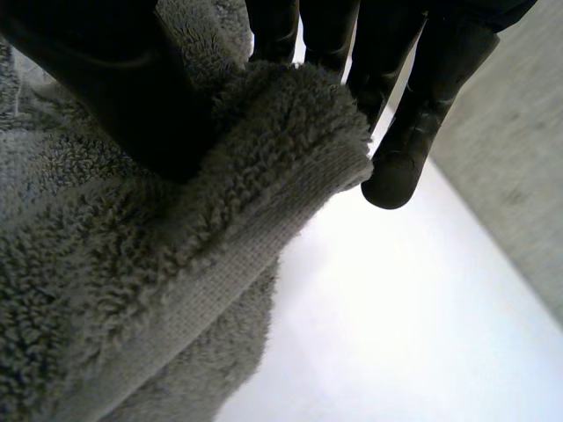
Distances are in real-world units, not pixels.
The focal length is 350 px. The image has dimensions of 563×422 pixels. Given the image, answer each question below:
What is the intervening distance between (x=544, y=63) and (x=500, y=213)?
250 mm

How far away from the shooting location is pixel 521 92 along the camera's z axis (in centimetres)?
57.2

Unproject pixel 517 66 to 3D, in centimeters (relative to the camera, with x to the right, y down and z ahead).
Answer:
(39.8, -23.6, 57.1)

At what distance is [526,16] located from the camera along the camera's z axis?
55.6 cm

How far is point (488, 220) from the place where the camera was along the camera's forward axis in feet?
2.06

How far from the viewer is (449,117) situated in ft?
2.13

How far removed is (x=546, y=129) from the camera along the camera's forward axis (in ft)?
1.82

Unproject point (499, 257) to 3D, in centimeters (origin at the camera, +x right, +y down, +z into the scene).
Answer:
(37.7, 8.4, 58.7)

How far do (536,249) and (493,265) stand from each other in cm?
10.0

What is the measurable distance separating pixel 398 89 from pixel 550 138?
28.0cm

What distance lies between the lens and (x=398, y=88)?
0.71 metres

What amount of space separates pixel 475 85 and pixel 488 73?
1.05 inches

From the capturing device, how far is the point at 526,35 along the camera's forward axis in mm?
558

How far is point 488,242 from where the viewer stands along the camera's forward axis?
599mm

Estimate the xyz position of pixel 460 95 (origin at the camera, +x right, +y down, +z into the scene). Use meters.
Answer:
(0.335, -0.208, 0.634)

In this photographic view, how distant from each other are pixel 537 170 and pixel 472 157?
0.10 meters

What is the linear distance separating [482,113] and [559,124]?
11.3 cm

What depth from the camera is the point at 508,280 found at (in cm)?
55.6
